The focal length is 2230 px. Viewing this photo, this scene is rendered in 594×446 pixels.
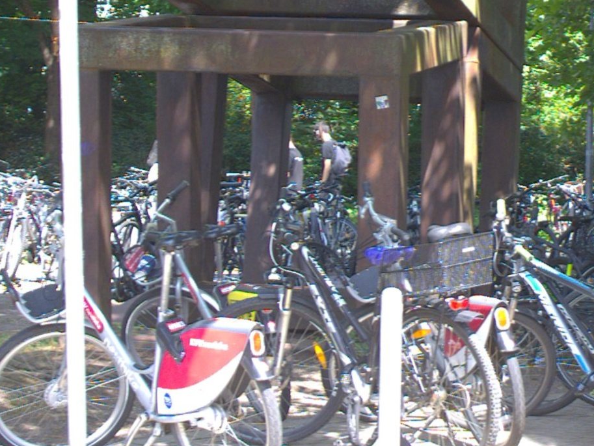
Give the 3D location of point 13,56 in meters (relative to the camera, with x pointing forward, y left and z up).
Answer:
(41.40, 5.24, 3.05)

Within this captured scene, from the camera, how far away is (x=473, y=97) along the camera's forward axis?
1537 centimetres

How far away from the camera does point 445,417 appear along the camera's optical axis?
912cm

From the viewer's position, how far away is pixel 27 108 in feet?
147

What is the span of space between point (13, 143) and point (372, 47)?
1227 inches

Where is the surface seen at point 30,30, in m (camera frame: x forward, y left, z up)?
(42.21, 5.03, 3.60)

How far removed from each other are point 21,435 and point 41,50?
32656 mm

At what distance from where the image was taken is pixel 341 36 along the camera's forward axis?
15.7 meters

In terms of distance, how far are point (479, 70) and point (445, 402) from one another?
6625mm

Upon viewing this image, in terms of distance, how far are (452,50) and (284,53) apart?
1315 millimetres

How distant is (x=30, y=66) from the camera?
41446mm

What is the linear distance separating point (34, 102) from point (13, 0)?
206 centimetres

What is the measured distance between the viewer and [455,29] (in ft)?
48.9

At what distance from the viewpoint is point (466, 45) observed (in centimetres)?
1496

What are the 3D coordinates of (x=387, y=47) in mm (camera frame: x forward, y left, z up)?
(13575, -553, 1063)

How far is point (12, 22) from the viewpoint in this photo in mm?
44596

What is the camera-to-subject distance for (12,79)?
154ft
